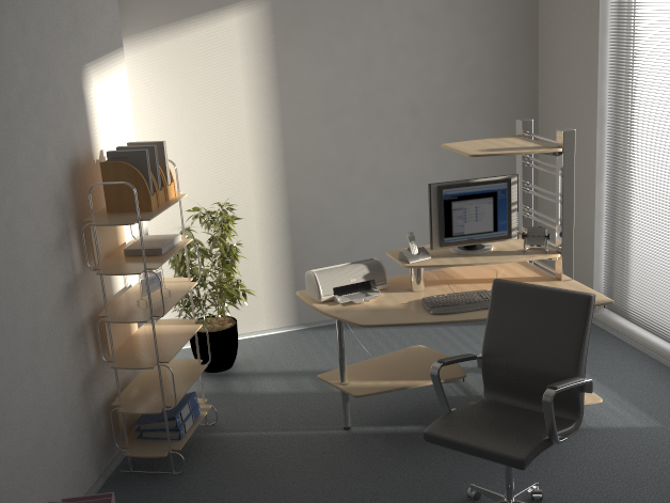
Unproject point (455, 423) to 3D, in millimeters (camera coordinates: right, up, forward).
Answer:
(522, -748, 4095)

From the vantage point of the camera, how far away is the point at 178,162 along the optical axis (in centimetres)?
640

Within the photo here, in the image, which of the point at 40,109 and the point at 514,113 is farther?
the point at 514,113

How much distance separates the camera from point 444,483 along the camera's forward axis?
467 cm

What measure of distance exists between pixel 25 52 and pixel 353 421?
104 inches

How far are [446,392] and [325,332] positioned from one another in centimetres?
137

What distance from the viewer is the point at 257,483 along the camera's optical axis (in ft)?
15.7

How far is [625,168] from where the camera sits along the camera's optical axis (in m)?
6.18

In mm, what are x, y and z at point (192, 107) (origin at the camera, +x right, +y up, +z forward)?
(-949, 956, 6335)

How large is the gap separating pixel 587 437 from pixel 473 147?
1.69m

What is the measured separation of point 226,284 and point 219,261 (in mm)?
171

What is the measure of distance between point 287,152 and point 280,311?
1.16 metres

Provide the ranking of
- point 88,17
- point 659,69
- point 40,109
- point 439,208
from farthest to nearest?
point 659,69, point 439,208, point 88,17, point 40,109

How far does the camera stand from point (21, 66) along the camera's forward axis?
13.9ft

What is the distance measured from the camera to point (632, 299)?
630 centimetres

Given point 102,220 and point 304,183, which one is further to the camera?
point 304,183

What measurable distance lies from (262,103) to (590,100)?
7.18ft

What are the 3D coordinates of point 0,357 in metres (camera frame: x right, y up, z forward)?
(-1.42, -0.45, 3.98)

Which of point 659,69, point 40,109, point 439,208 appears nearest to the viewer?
point 40,109

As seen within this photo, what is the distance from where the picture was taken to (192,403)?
521 centimetres

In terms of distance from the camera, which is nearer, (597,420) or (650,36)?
(597,420)

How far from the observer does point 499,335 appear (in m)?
4.33

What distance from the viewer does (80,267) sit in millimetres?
4751
